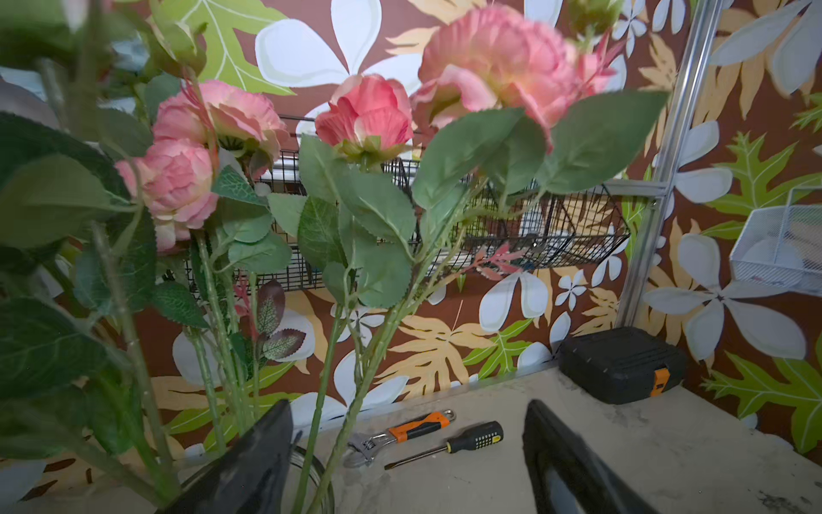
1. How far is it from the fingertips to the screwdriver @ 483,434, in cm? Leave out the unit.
42.7
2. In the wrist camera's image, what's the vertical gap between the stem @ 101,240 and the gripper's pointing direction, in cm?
4.1 up
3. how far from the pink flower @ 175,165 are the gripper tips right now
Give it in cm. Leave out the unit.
16.5
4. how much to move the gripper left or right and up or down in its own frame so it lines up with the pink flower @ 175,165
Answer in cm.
12.3 left, then 5.9 up
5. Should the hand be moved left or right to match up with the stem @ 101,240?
left
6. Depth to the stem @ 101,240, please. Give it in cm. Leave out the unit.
11.4
